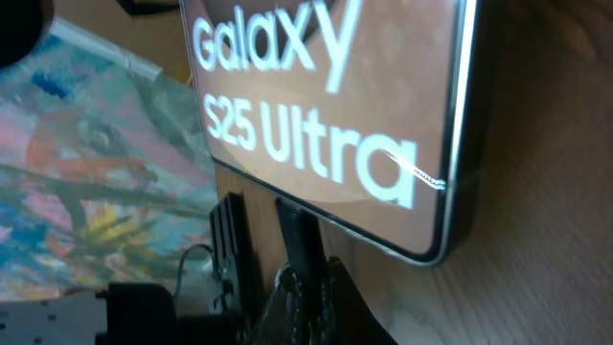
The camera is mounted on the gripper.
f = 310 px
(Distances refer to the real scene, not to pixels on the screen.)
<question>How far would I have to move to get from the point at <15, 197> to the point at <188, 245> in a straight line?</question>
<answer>564 mm</answer>
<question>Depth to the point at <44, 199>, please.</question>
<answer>881 mm</answer>
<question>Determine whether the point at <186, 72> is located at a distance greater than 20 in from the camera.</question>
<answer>Yes</answer>
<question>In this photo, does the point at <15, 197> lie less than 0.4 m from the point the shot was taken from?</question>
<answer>No</answer>
